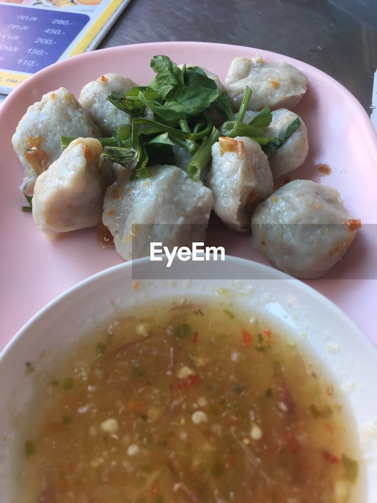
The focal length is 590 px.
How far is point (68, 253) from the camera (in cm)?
22.2
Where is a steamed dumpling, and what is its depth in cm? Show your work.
Location: (156, 210)
Opposite edges: (102, 221), (212, 201)
Span in the image = sqrt((212 - 102)^2 + (221 - 201)^2) = 112 px
Real span: about 3.9 cm
Depth = focal length * real span / span in the image = 590 * 3.9 / 112 = 20.5 cm
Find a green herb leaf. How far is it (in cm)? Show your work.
Location: (191, 100)
Opposite edges: (164, 108), (218, 93)
Span in the image = sqrt((218 - 164)^2 + (108 - 93)^2) = 56 px
Real span: about 2.2 cm
Depth = focal length * real span / span in the image = 590 * 2.2 / 56 = 23.2 cm
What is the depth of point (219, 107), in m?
0.237
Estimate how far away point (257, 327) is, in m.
0.198
